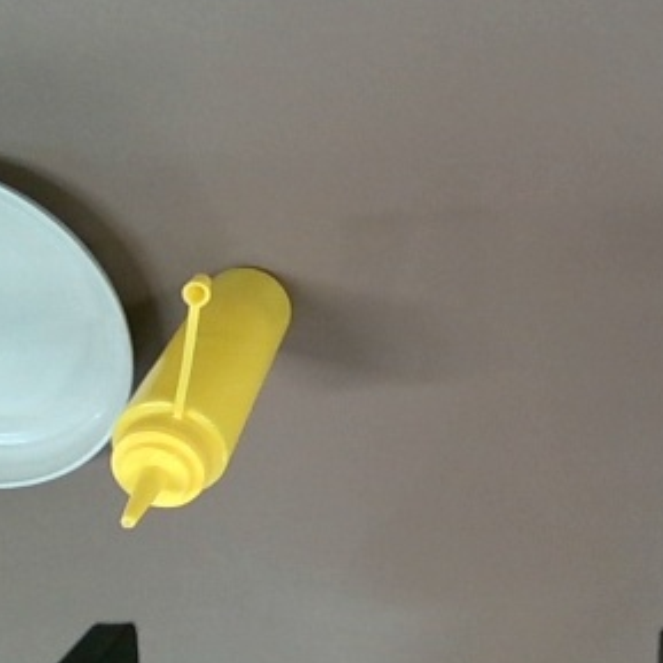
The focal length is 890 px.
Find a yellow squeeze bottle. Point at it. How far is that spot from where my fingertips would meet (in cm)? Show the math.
Where the fingertips would meet: at (406, 650), depth ≈ 16.4 cm
Yellow squeeze bottle: at (175, 437), depth ≈ 34.2 cm
Forward = object depth - fingertip depth = 34.2 - 16.4 = 17.8 cm
Right of the fingertips ≈ -10.1 cm
Down from the fingertips ≈ -1.7 cm
Distance = √(forward² + right² + down²) = √(17.8² + (-10.1)² + (-1.7)²) = 20.5 cm
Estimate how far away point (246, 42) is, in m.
0.416
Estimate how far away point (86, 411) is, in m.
0.501
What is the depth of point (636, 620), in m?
0.587
